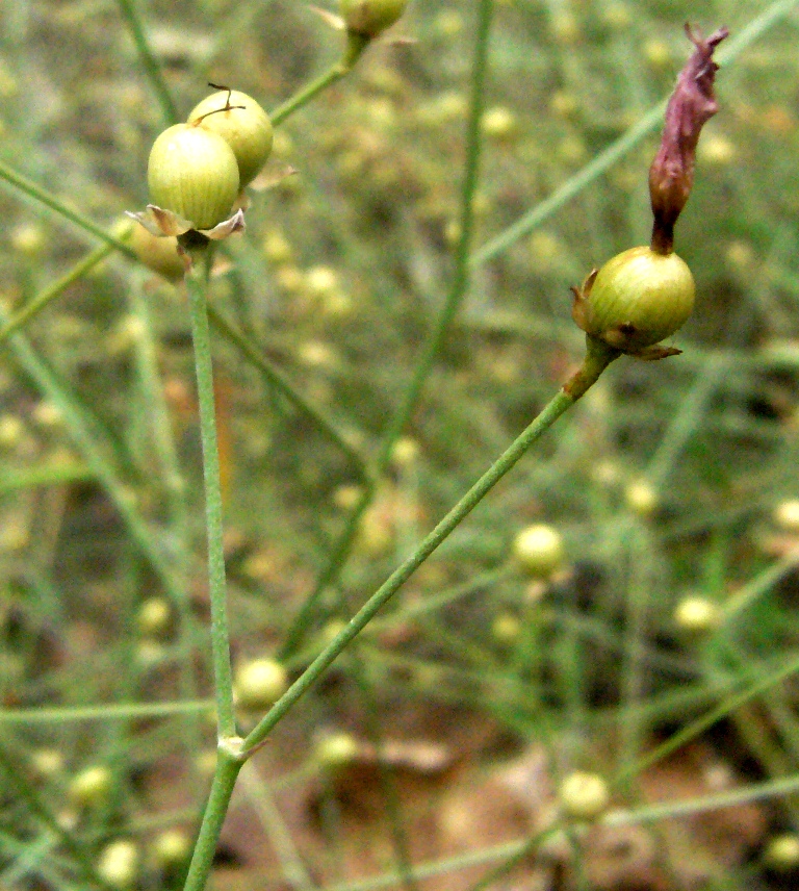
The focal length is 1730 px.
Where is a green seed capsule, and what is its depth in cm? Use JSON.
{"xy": [636, 300], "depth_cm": 9.3}
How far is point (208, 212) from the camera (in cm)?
10.2
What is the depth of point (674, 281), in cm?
9.3
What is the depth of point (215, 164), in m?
0.10
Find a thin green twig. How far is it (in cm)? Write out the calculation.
Pixel: (210, 499)
Opposite edges: (198, 253), (227, 736)
Apparent size = √((227 - 198)² + (736 - 253)²) = 484 px
Real size ≈ 2.7 cm
Depth = focal length × real size / apparent size = 1730 × 2.7 / 484 = 9.7 cm
